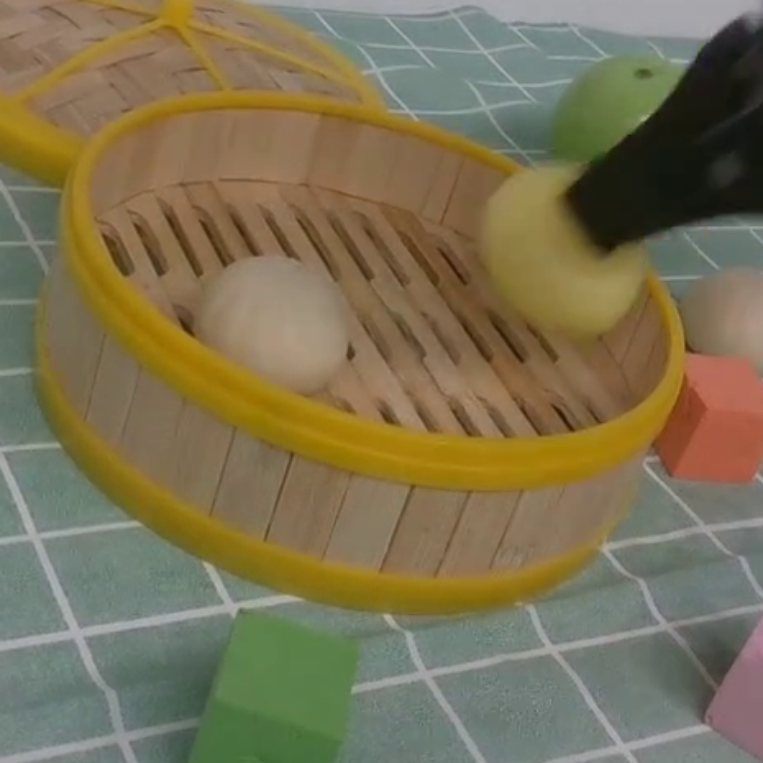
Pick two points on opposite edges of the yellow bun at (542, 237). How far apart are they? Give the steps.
Physical size: about 6.3 cm
Edges: (500, 188), (616, 324)
Size in pixels = sqrt((616 - 500)^2 + (324 - 188)^2) = 179 px
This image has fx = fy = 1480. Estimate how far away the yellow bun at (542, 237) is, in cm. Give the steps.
Depth = focal length * physical size / size in pixels = 1480 * 6.3 / 179 = 52.1 cm
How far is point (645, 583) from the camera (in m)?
0.496
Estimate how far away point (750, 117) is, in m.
0.409
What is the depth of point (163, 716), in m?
0.395
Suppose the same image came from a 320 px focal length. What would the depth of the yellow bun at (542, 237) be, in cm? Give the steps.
Depth = focal length * physical size / size in pixels = 320 * 6.3 / 179 = 11.3 cm
